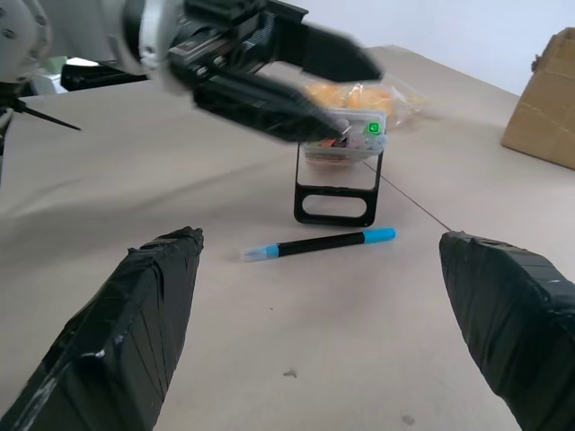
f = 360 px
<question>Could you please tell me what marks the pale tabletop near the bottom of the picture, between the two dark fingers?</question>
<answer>Small dark spots</answer>
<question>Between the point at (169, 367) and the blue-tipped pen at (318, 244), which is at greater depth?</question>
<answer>The blue-tipped pen at (318, 244) is the more distant one.</answer>
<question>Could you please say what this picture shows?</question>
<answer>A robot arm's gripper reaches over a pale tabletop holding a few objects, with two dark gripper fingers in the foreground.</answer>
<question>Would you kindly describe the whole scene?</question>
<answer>Two black-wrapped gripper fingers frame a pale table from the lower left and right, while another robot gripper with dark fingers extends in from the upper left. On the table are a black and light blue pen, a clear container with a black frame around it, and a clear bag with orange contents behind that. A brown cardboard box sits at the right edge, and a pale wall is visible in the background.</answer>
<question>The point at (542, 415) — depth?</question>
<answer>I'd say 6.3 centimeters.</answer>
